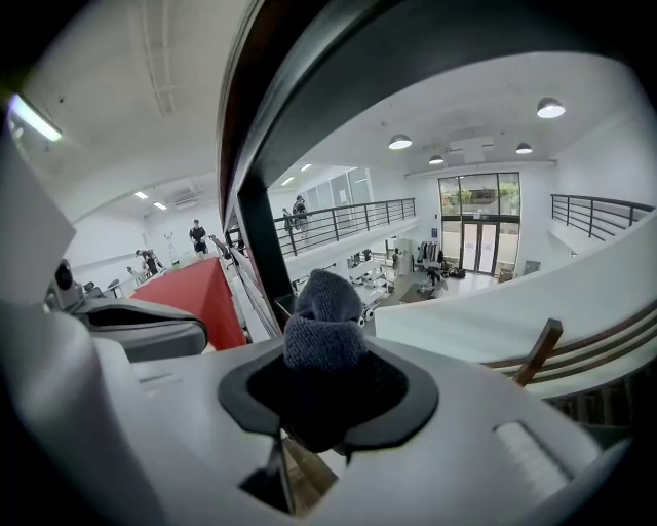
What's the straight distance from the spot at pixel <474, 256> over to the spot at pixel <284, 133>?
a) 16.76 meters b) 4.18 meters c) 2.09 meters d) 8.37 meters
-> d) 8.37 meters
Which is at less depth: the spot at pixel <474, 261> or the spot at pixel <268, 213>?
a) the spot at pixel <268, 213> b) the spot at pixel <474, 261>
-> a) the spot at pixel <268, 213>
In this image, which is closer: the spot at pixel <280, 301> or the spot at pixel <334, 214>?
a) the spot at pixel <334, 214> b) the spot at pixel <280, 301>
-> b) the spot at pixel <280, 301>
Can you tell how far the spot at pixel <410, 253> is from the camera?
a) 22.51 meters b) 13.13 meters c) 4.46 meters d) 7.66 meters
-> d) 7.66 meters
From the camera's point of view, is the spot at pixel <284, 133> or the spot at pixel <474, 256> farther away?
a) the spot at pixel <284, 133> b) the spot at pixel <474, 256>
-> b) the spot at pixel <474, 256>
Could you tell me how far apart the spot at pixel <410, 253> and the spot at pixel <280, 301> really are?
a) 18.07 meters b) 8.52 meters c) 12.41 meters
-> b) 8.52 meters
